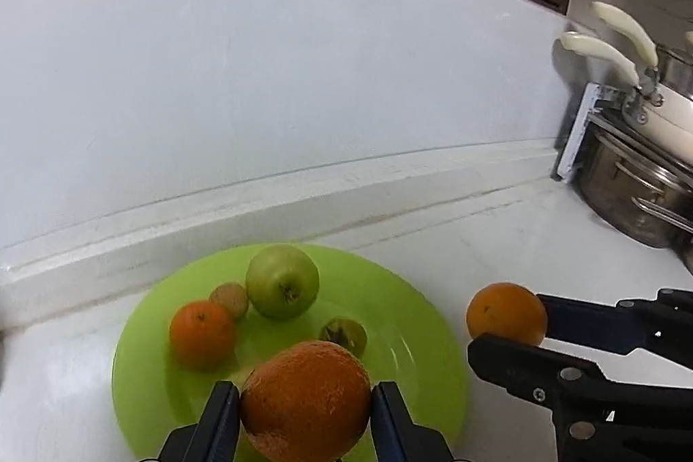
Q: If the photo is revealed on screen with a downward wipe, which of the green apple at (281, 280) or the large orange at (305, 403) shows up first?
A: The green apple
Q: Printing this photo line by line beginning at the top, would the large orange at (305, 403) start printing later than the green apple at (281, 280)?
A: Yes
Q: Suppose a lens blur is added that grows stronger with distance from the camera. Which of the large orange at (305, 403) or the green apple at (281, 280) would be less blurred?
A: The large orange
